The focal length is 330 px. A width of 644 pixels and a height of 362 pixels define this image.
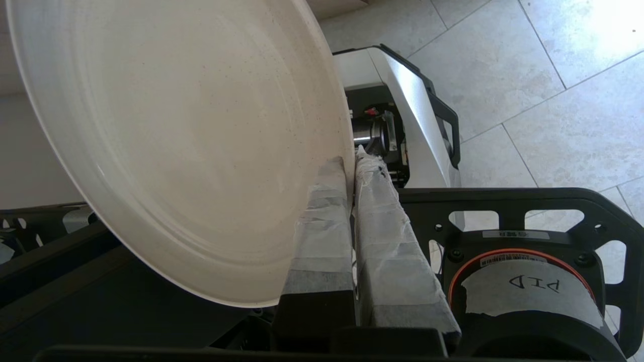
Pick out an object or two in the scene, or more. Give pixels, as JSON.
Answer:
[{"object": "plate", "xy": [186, 145]}]

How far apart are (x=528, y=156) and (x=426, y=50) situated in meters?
0.459

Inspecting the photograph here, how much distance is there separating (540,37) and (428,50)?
0.293 meters

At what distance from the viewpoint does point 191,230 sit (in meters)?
0.226

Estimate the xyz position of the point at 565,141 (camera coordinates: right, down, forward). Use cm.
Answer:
(71.2, -12.0, 94.7)

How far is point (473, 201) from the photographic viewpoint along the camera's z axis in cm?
23.9

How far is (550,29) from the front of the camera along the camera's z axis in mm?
858

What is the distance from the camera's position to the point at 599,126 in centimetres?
90.4

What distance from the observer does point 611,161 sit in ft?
3.039

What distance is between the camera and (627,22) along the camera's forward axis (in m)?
0.804

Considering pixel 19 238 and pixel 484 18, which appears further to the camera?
pixel 484 18

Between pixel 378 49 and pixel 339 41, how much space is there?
0.327 meters

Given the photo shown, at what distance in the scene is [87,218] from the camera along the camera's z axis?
15.86 inches

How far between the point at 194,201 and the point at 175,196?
0.014 meters

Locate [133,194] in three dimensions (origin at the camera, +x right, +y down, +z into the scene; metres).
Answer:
(-0.133, 0.009, 0.221)

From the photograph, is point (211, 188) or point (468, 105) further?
point (468, 105)

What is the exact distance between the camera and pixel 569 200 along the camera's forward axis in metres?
0.223

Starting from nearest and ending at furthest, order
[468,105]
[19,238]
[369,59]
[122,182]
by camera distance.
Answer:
1. [122,182]
2. [19,238]
3. [369,59]
4. [468,105]
